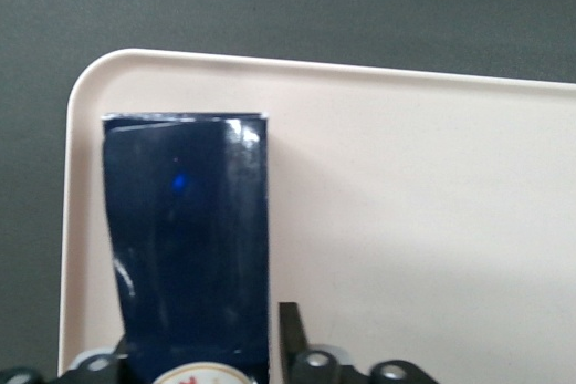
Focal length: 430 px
- The tray seen at (421, 218): how far in front of the fingers, along the direction the hand points?
1) 71 millimetres
2) 37 millimetres
- 1) 71 millimetres
- Sideways distance, fingertips to the tray seen at (421, 218)?
1) right: 107 millimetres
2) left: 107 millimetres
- 1) right: 107 millimetres
- Next target the cookie box seen at (185, 230): what gripper-frame move gets the fingertips there?
1) left: 4 millimetres, up: 48 millimetres and back: 48 millimetres
2) left: 4 millimetres, down: 48 millimetres and back: 48 millimetres
- 1) left: 4 millimetres, up: 48 millimetres and back: 48 millimetres
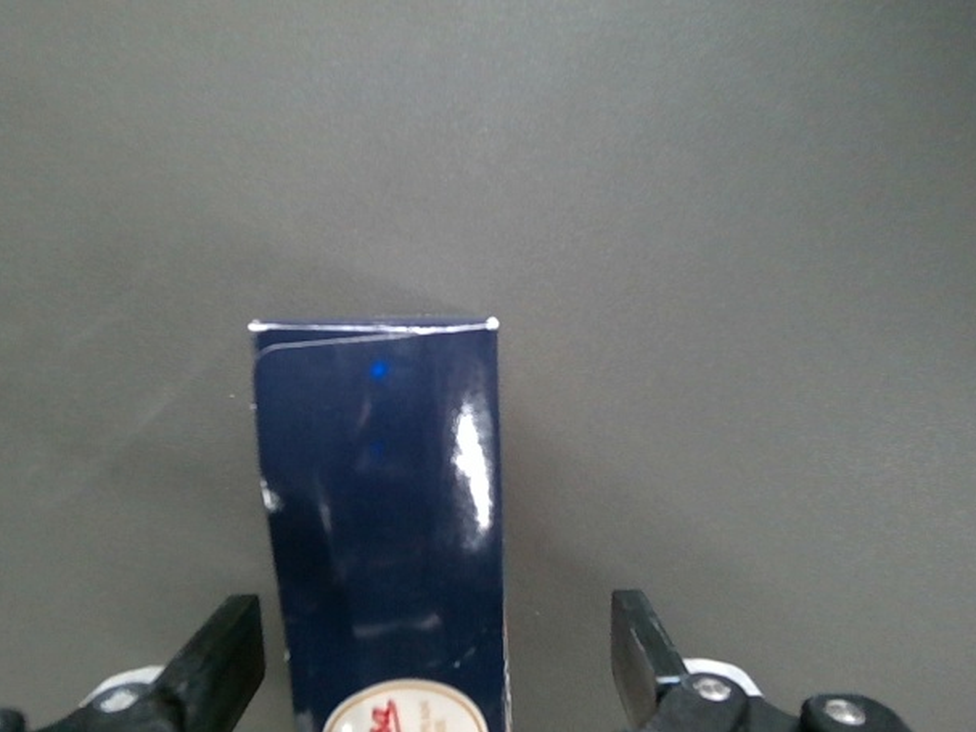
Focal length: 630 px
- Sideways distance, fingertips to the box seen at (380, 485)? [millimetres]
- Left: 6 millimetres.
